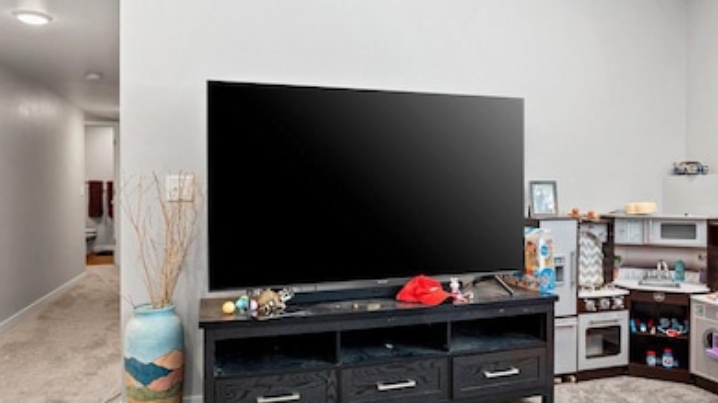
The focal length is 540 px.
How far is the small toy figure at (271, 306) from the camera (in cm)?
247.1
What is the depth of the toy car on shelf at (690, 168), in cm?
365.2
